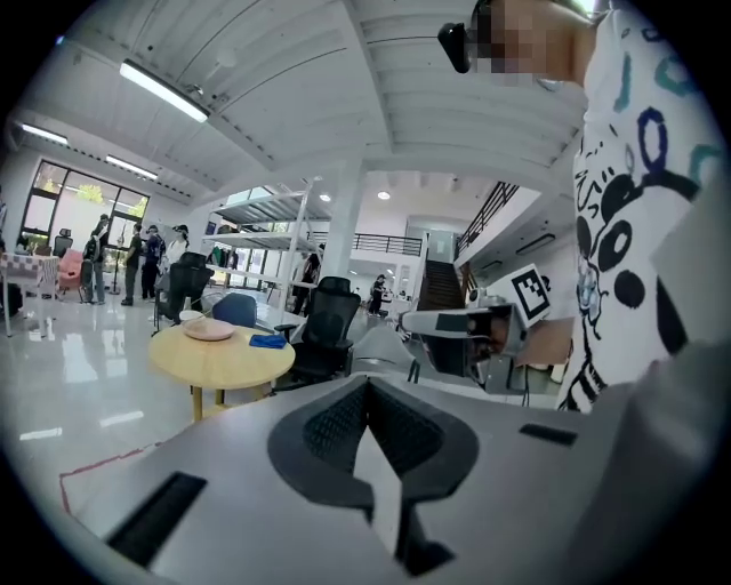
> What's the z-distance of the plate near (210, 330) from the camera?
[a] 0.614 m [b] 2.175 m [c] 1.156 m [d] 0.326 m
[a]
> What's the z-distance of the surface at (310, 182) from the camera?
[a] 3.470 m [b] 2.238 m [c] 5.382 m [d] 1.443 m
[d]
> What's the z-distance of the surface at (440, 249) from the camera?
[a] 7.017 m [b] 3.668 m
[a]
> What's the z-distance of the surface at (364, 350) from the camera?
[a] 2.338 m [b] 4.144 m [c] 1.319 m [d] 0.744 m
[c]
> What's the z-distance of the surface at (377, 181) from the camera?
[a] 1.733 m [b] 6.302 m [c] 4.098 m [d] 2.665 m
[b]
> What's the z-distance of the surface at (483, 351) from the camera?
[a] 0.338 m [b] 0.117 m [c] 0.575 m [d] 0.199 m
[d]
